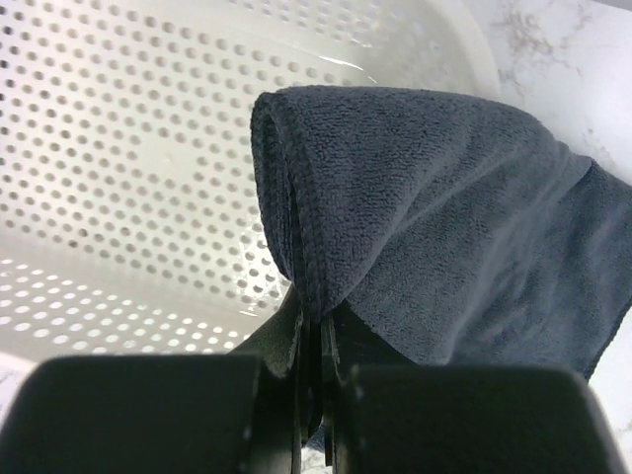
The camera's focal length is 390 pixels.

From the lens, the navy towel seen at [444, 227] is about 16.5 cm away.
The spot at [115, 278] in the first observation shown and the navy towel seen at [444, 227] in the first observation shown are 23.5 cm apart.
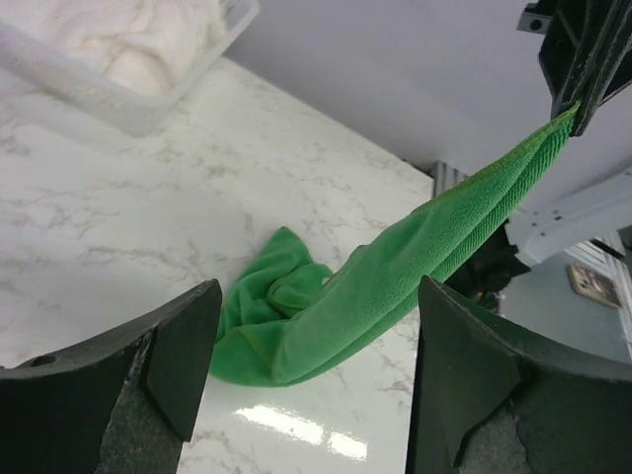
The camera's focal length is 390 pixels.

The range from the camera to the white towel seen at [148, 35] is 54.0 cm.
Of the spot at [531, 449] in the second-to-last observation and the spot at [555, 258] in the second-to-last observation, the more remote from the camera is the spot at [555, 258] in the second-to-last observation.
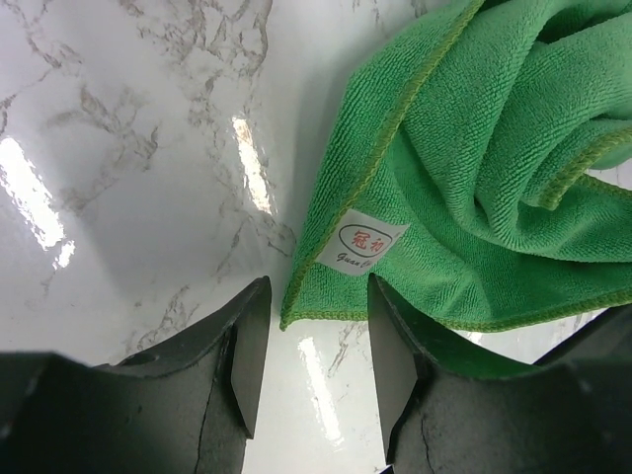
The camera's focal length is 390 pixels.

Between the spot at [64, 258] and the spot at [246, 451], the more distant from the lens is the spot at [64, 258].
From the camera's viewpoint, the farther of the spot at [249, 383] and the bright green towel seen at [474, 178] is the bright green towel seen at [474, 178].
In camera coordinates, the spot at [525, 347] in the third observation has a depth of 27.4 cm.
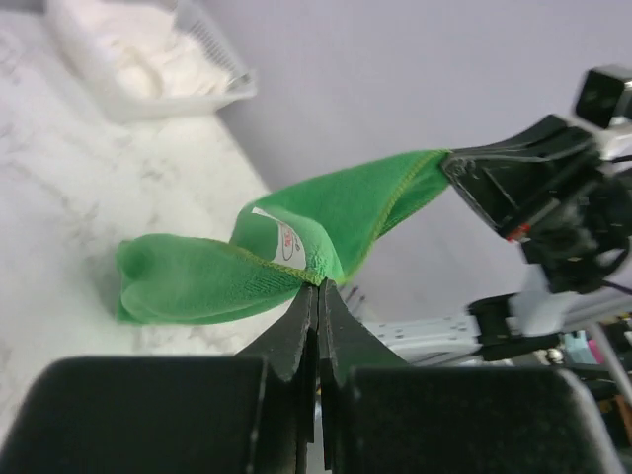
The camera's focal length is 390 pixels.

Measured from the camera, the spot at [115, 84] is 60.3 cm away.
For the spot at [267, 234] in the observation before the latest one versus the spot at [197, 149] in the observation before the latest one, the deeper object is the spot at [267, 234] in the observation before the latest one.
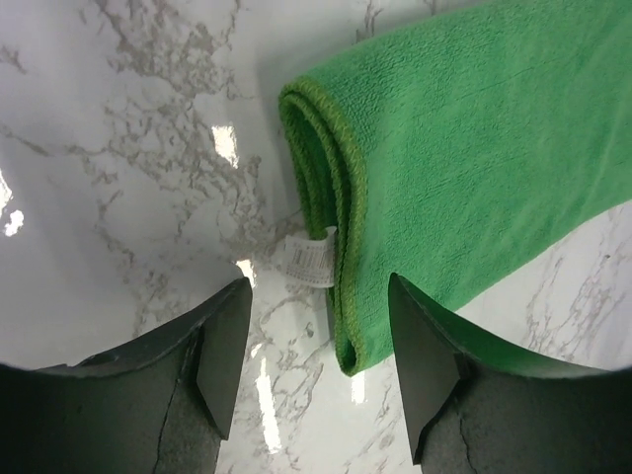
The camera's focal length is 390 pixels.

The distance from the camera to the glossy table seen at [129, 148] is 11.5 cm.
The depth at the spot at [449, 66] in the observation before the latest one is 70.4 cm.
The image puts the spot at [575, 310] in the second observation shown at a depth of 78.8 cm.
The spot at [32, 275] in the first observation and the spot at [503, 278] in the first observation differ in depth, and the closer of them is the spot at [503, 278] in the first observation.
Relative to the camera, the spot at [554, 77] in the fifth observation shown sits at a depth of 17.7 cm.
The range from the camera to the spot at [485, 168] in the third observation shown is 14.2 cm.
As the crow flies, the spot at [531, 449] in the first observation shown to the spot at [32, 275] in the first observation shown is 31.8 cm.
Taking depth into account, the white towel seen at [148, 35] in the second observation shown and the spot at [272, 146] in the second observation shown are 23.3 cm apart.
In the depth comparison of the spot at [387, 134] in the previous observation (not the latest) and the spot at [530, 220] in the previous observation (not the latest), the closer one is the spot at [530, 220] in the previous observation (not the latest).
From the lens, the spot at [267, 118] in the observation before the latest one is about 89.1 cm away.
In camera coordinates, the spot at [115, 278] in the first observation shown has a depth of 27.9 cm.
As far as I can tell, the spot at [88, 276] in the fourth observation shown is 51.3 cm from the camera.
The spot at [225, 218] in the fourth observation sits 75.1 cm from the camera.
